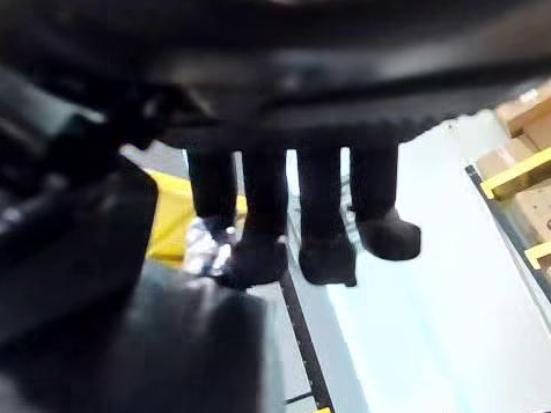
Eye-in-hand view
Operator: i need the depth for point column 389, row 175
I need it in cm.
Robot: 10.7
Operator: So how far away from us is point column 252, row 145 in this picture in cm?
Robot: 7.4
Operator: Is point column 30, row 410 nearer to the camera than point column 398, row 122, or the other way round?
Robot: point column 30, row 410
